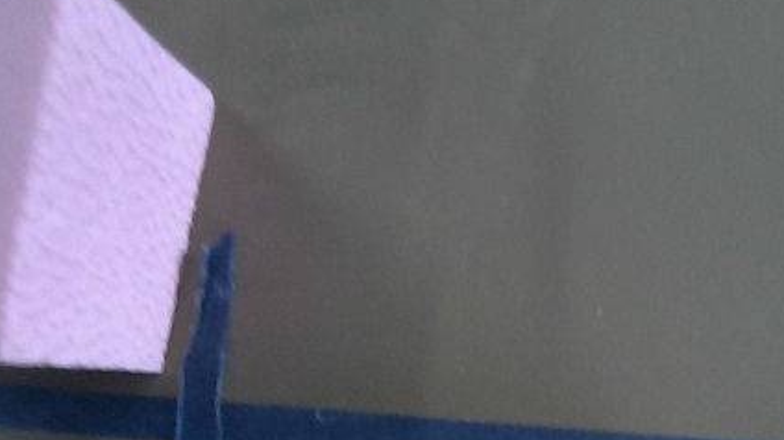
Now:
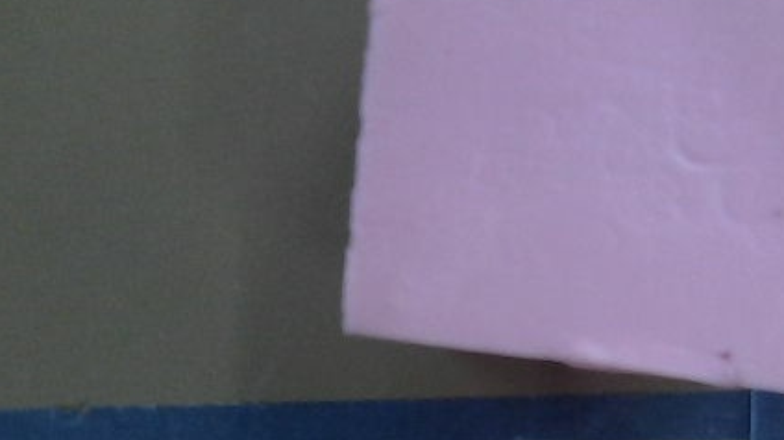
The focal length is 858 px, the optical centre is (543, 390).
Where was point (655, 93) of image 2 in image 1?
out of view
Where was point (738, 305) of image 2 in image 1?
out of view
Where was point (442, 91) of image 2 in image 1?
out of view
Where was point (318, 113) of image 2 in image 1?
out of view
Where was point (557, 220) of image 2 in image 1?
out of view
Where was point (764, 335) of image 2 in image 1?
out of view
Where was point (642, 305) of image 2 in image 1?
out of view
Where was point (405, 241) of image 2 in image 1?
out of view
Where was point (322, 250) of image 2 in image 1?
out of view
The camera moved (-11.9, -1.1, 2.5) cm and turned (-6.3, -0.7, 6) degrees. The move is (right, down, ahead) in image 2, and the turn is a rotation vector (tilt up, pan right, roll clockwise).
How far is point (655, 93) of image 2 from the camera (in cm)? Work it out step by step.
Same point in image 1: out of view, so can't triangulate
Estimated depth ≈ 10.1 cm
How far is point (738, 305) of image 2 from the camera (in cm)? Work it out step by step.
Same point in image 1: out of view, so can't triangulate
Estimated depth ≈ 10.4 cm
